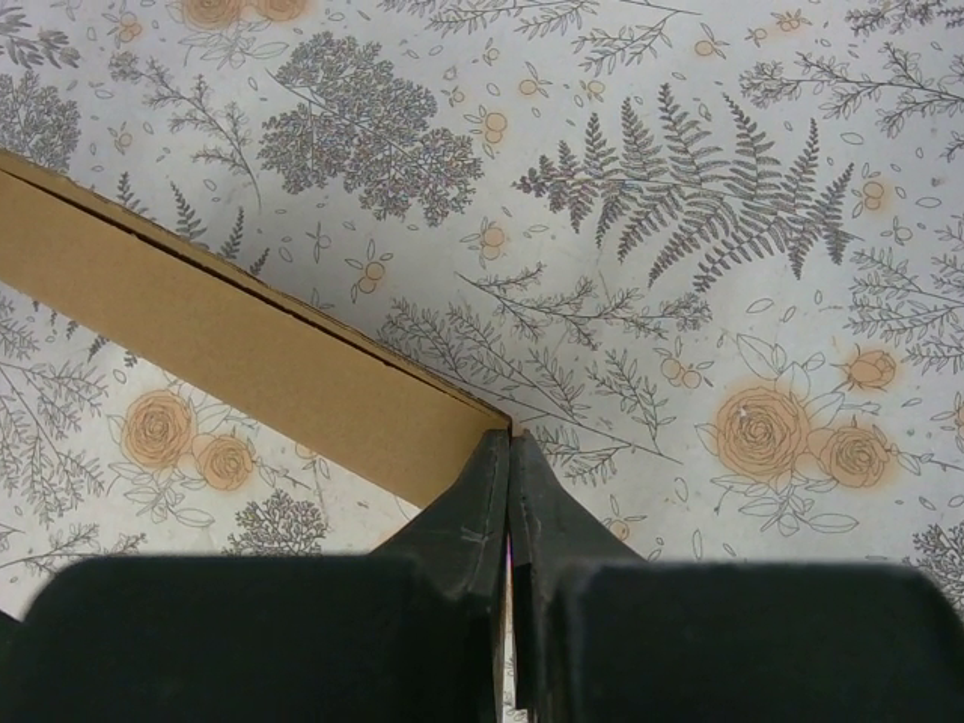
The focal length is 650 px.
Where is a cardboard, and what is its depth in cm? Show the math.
Location: (53, 240)
Edge pixels: (144, 356), (200, 251)
Span in pixels = √((200 - 144)² + (356 - 251)²) = 119 px
Actual span ≈ 3.4 cm
Depth = focal length · actual span / span in pixels = 650 · 3.4 / 119 = 18.6 cm
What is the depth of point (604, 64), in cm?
32.4
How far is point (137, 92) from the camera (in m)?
0.354
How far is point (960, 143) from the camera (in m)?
0.298
